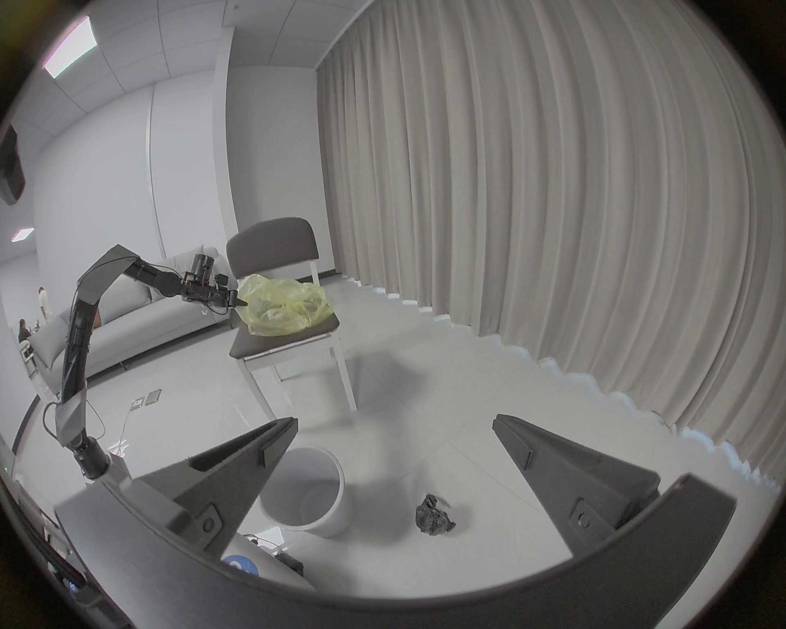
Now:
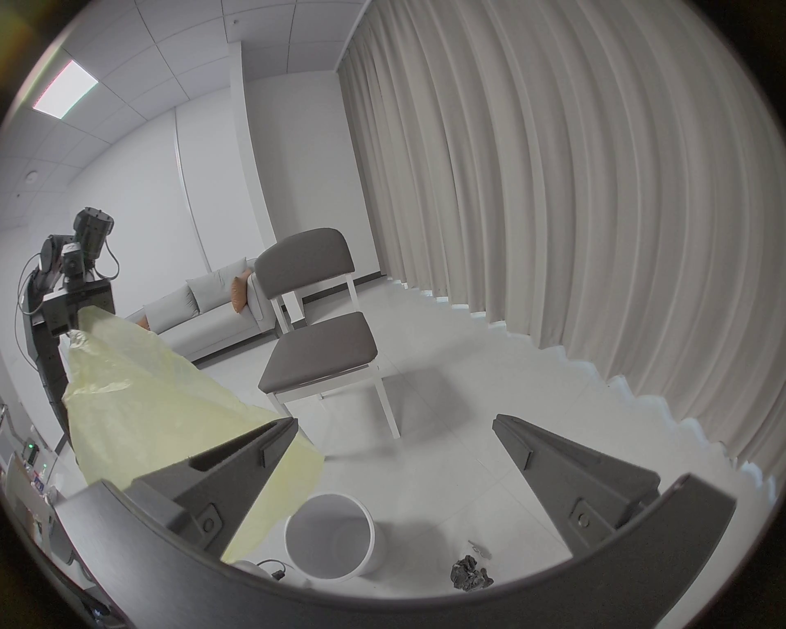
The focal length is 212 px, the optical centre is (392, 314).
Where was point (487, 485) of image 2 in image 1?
[437, 444]
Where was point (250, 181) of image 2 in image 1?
[219, 168]
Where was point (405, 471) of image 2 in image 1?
[364, 437]
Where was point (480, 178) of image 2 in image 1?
[434, 188]
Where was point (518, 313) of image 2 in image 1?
[460, 306]
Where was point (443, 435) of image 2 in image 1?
[396, 406]
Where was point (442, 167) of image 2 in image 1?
[402, 175]
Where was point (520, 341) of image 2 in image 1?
[463, 330]
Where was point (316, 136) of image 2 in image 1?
[286, 131]
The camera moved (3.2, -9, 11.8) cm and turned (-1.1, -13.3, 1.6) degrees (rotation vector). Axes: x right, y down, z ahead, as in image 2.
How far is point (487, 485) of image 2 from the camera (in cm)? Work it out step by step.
In image 1: (437, 444)
Lens distortion: too large to triangulate
Depth by eye ~ 54.1 cm
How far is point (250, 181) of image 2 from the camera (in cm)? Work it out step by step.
In image 1: (219, 168)
Lens distortion: too large to triangulate
Depth by eye ~ 138.1 cm
